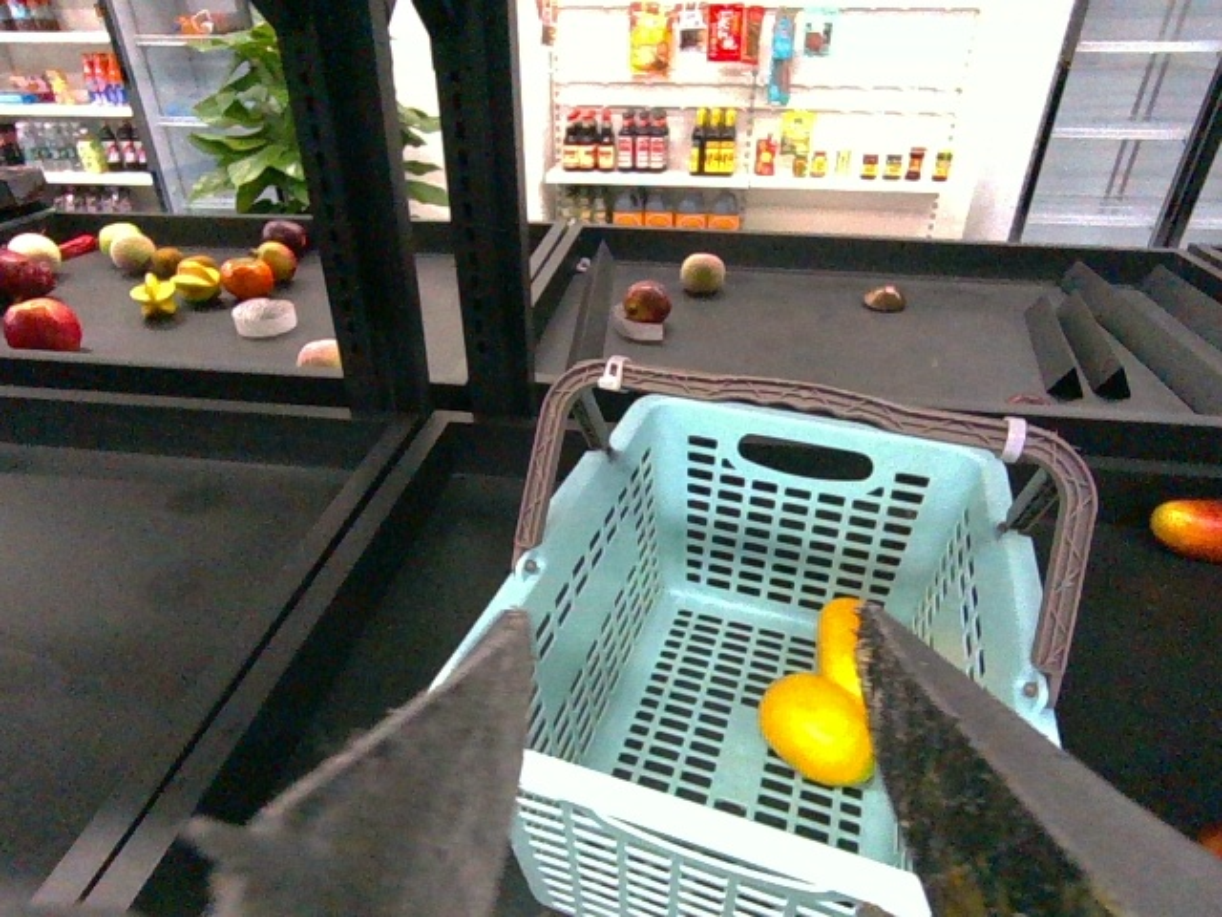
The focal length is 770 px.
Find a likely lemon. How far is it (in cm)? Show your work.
Pixel: (812, 721)
Endpoints: (793, 767), (848, 694)
Size in pixels = sqrt((848 - 793)^2 + (767 - 694)^2) = 91 px
True size: about 6.3 cm
Depth = focal length * true size / size in pixels = 770 * 6.3 / 91 = 53.3 cm
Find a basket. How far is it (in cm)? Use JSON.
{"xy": [690, 562], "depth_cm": 69.0}
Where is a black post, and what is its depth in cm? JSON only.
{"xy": [333, 42], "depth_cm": 71.7}
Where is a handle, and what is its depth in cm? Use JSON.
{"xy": [1041, 447], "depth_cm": 36.5}
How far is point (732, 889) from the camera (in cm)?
33.0
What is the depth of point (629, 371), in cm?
42.5
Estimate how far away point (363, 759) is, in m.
0.066
